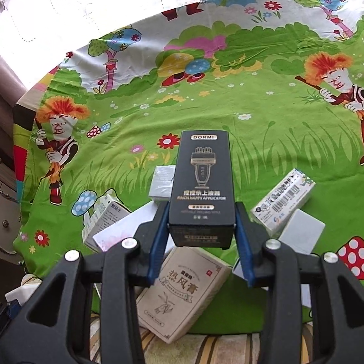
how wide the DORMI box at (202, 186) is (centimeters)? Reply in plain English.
The true width of the DORMI box at (202, 186) is 3.7 centimeters.
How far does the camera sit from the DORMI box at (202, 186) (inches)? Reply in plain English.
Measured from the camera, the DORMI box at (202, 186) is 4.7 inches away.
